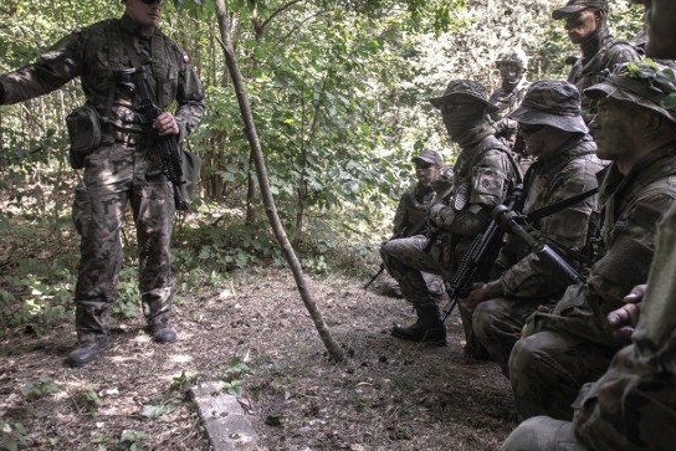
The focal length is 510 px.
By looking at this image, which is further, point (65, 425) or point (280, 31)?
point (280, 31)

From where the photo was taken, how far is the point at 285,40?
24.1ft

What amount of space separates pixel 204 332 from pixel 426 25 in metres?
5.18

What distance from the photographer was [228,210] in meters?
7.68

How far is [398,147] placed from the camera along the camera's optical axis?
7006 mm

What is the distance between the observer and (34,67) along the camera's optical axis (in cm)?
327

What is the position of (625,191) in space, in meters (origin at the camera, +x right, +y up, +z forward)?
(1.39, 0.16, 2.39)

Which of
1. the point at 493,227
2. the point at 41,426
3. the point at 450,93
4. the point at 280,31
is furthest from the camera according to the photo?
the point at 280,31

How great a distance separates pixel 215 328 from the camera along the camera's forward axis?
14.1ft

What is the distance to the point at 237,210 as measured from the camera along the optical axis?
25.3 ft

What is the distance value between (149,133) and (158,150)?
0.14 meters

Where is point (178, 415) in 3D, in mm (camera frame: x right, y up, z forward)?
(-878, -1044, 2906)

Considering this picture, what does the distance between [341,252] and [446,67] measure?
8.09m

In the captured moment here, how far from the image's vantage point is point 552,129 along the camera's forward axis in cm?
336

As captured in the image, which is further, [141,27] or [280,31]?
[280,31]

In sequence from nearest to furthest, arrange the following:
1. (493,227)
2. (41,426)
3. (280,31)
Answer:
(41,426)
(493,227)
(280,31)

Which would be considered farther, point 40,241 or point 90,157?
point 40,241

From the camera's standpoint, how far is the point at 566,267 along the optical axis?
2871mm

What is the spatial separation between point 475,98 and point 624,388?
10.9 feet

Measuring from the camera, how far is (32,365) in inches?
132

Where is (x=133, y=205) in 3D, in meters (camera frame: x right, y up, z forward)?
(-1.55, 0.16, 3.92)

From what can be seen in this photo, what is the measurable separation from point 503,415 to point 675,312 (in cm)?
226

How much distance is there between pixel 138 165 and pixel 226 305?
5.54 feet
